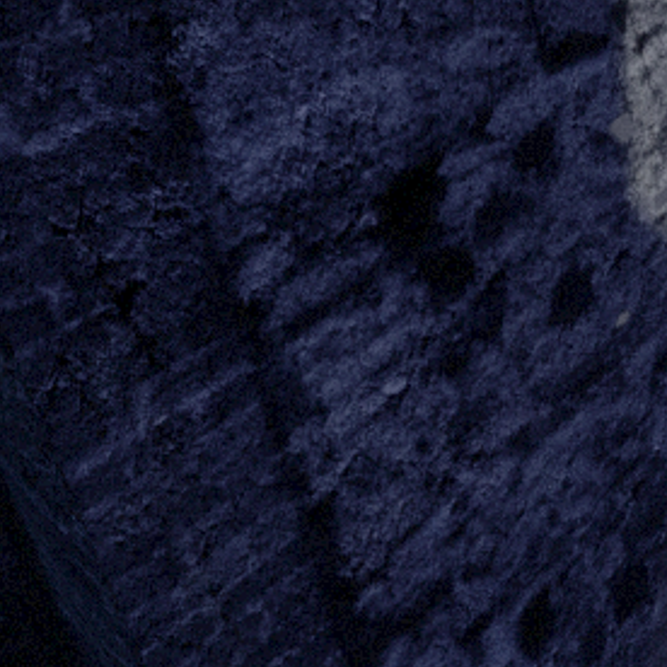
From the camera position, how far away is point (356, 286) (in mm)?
1682

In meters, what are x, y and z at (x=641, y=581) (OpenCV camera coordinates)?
(0.93, 0.76, 2.66)

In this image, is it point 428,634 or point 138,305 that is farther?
point 428,634

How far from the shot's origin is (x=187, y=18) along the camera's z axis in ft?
4.34

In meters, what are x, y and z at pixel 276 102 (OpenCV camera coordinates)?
(-0.12, -0.45, 1.48)

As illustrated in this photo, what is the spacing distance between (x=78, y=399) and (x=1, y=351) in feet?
0.50

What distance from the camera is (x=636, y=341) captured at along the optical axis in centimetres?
249

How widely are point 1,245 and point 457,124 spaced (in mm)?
1122

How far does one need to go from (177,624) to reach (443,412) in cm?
80

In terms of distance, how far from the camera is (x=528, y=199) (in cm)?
206

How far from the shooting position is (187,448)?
1432 millimetres

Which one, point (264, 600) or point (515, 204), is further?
point (515, 204)

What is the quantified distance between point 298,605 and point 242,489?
31 cm

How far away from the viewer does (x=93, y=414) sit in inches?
50.8

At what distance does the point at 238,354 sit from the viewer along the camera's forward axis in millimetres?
1487

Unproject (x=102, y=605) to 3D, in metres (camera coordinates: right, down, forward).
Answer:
(-0.44, 0.51, 1.45)

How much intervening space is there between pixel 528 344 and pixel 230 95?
43.0 inches

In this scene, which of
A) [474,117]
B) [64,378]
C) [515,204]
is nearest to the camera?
[64,378]

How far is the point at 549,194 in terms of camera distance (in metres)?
2.12

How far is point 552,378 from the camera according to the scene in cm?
221

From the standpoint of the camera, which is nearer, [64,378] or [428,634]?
[64,378]

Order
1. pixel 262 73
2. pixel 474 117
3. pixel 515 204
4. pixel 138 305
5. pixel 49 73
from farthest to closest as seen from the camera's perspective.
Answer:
pixel 515 204 → pixel 474 117 → pixel 262 73 → pixel 138 305 → pixel 49 73

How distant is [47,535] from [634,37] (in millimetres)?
2057
